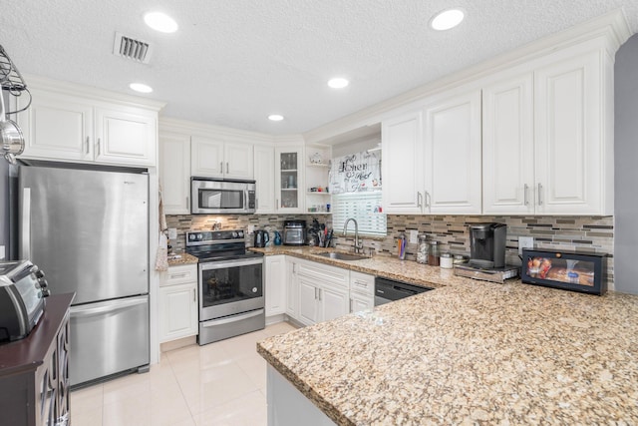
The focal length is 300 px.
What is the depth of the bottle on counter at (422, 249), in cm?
265.4
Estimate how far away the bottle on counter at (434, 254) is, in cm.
262.1
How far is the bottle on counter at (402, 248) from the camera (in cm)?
287.9
